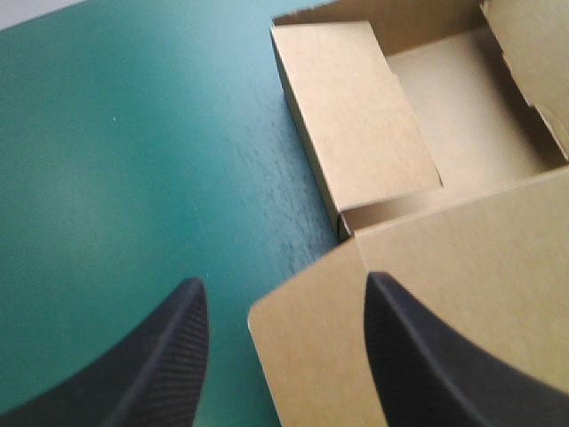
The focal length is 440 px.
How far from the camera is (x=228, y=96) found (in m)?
0.49

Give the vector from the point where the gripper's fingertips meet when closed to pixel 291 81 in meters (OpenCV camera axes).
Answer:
(0.007, -0.126, 0.253)

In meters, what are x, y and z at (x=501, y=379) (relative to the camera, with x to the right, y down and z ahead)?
(0.034, 0.029, 0.069)

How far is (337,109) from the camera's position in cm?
37.0

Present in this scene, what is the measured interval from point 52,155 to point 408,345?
19.89 inches

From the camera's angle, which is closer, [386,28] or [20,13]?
[386,28]

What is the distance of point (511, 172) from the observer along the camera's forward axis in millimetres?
422

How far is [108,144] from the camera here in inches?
19.39

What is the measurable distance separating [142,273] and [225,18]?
0.31 metres

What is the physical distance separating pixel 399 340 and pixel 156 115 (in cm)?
45.4

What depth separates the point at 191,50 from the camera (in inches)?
20.38

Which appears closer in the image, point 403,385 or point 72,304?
point 403,385

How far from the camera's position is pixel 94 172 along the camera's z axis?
1.587ft

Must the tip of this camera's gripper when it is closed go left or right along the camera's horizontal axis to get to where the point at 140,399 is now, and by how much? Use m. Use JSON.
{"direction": "left", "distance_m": 0.024}

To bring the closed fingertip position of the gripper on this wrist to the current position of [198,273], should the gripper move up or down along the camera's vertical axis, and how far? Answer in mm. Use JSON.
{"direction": "down", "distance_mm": 48}

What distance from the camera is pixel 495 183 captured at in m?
0.42

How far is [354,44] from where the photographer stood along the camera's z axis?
0.40 meters

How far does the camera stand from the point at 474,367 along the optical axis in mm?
73

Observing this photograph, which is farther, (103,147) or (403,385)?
(103,147)

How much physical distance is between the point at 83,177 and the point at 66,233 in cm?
6.3

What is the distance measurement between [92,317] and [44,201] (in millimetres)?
142

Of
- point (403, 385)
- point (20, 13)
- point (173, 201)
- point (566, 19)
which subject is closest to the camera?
point (403, 385)

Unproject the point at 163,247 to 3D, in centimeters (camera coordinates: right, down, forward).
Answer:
(-11.9, 5.6, 44.5)

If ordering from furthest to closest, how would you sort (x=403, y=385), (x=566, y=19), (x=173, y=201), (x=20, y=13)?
(x=20, y=13) → (x=173, y=201) → (x=566, y=19) → (x=403, y=385)

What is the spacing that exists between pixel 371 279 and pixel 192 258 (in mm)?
347

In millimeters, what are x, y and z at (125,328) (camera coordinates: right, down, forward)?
(-149, 131, 424)

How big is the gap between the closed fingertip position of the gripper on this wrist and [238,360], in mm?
308
